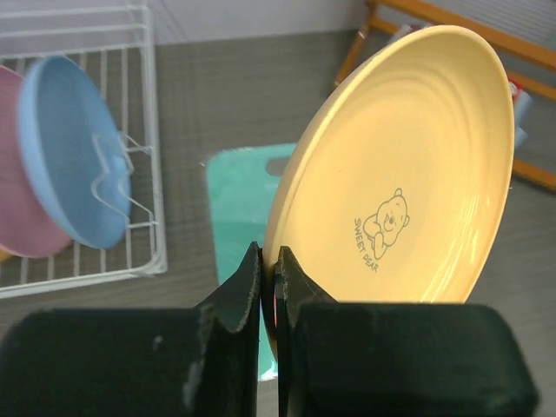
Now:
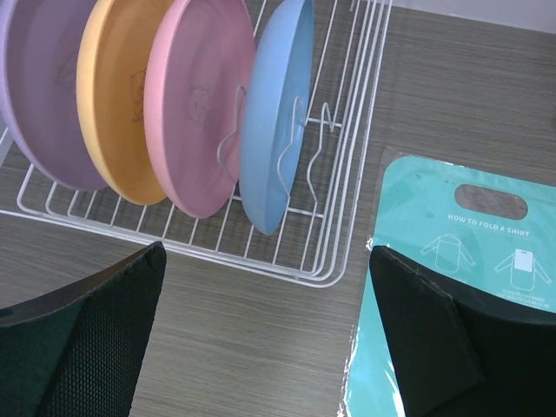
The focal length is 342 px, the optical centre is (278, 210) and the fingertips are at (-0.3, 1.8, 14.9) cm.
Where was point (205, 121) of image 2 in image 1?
[20, 177]
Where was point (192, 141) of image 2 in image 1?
[10, 196]
